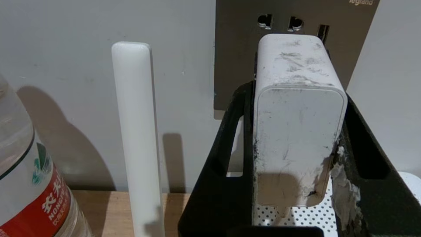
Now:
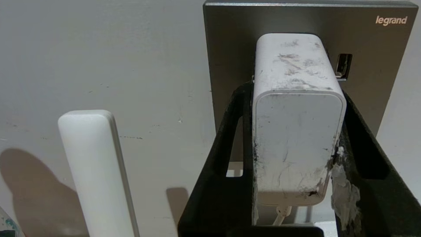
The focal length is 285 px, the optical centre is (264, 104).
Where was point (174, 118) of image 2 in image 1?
[178, 70]
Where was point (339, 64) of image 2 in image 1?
[319, 34]
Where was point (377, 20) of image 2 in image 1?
[351, 0]
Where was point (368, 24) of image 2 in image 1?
[343, 3]
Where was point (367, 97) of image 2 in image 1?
[339, 63]
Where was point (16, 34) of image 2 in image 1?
out of view
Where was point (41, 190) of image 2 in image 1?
[49, 129]
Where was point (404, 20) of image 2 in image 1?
[370, 2]
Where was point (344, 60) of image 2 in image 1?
[323, 30]
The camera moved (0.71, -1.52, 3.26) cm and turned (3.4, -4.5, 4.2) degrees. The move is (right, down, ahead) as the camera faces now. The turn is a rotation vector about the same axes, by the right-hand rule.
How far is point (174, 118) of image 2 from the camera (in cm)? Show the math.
Same point in image 1: (178, 70)
Lens distortion: small
Without the rotation = (178, 70) rotated by (-3.4, 4.5, -4.2) degrees = (201, 93)
Parallax in x = 201 - 174 = 27 px
Pixels from centre = 201 - 264 = -63 px
Depth = (focal length * move right - pixels from centre * move ahead) / parallax = (285 * 0.71 - (-63) * 3.26) / 27 = (202.35 - (-205.38)) / 27 = 407.73 / 27 = 15.1 cm
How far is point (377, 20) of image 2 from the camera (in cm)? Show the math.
Same point in image 1: (351, 0)
Lens distortion: small
Without the rotation = (351, 0) rotated by (-3.4, 4.5, -4.2) degrees = (367, 9)
Parallax in y = 9 - 20 = -11 px
Pixels from centre = 9 - 104 = -95 px
Depth = (focal length * move down - pixels from centre * move ahead) / parallax = (285 * (-1.52) - (-95) * 3.26) / (-11) = (-433.2 - (-309.7)) / (-11) = -123.5 / (-11) = 11.2 cm
